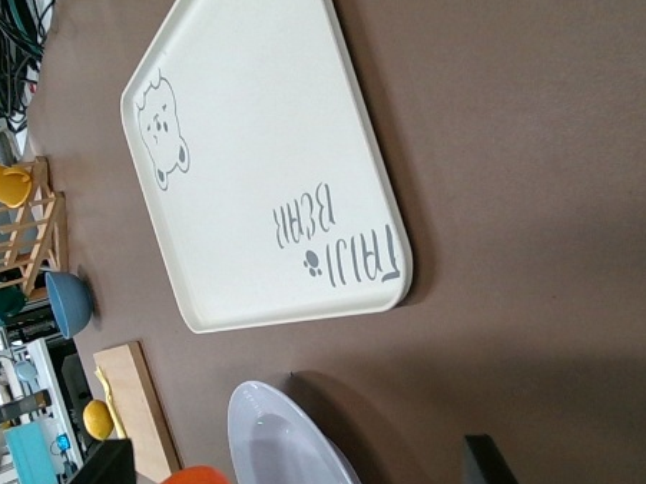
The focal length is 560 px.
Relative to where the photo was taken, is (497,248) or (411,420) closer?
(497,248)

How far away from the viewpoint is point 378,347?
0.357 m

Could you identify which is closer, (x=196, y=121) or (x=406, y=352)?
(x=406, y=352)

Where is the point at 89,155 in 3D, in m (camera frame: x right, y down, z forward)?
(-0.343, -0.127, 0.820)

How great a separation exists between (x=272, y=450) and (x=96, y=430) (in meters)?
0.820

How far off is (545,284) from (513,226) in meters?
0.029

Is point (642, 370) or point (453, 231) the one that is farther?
point (453, 231)

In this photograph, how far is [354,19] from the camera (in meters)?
0.301

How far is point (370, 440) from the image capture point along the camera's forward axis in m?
0.392

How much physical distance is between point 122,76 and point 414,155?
0.450 meters

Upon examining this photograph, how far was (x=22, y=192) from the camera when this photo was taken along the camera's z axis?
3.556 ft

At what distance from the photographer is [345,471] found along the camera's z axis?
0.364 m

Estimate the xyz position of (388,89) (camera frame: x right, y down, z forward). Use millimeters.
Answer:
(35, -81, 293)

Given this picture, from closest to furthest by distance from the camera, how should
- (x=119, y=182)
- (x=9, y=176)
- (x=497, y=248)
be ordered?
(x=497, y=248) → (x=119, y=182) → (x=9, y=176)

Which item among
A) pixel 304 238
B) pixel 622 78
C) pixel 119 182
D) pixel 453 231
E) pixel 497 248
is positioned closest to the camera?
pixel 622 78

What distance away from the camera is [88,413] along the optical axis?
1173 millimetres

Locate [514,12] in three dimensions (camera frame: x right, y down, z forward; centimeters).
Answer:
(7.9, -9.4, 22.4)

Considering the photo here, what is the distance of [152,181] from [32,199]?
651 millimetres

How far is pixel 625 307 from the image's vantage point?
0.708ft

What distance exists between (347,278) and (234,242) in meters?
0.155

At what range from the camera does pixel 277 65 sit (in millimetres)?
364

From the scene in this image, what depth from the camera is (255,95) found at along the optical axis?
1.299 ft

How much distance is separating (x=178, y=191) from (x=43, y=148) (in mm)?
671
